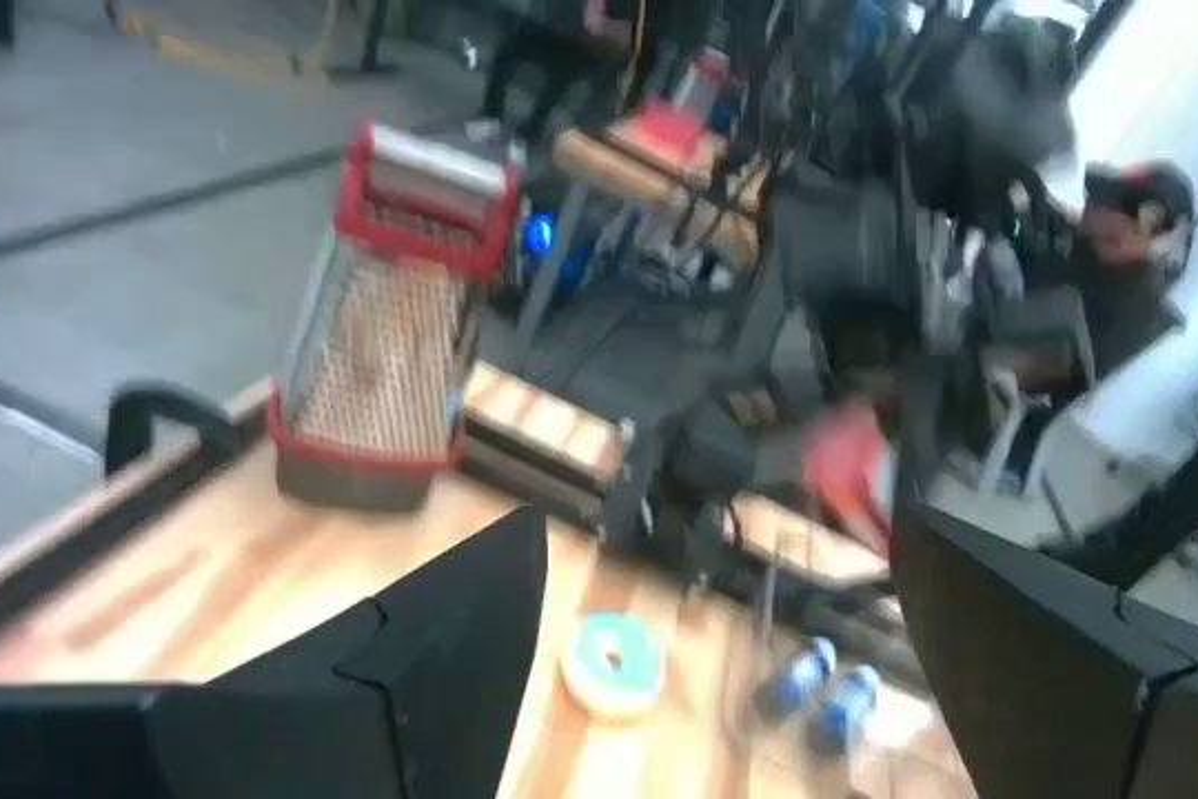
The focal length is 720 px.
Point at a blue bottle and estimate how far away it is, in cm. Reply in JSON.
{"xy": [839, 722], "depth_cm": 59.4}
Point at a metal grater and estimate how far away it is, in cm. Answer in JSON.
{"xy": [364, 420], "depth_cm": 55.8}
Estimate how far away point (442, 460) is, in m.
0.60
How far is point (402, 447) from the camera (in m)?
0.58
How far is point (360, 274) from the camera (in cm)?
50.2
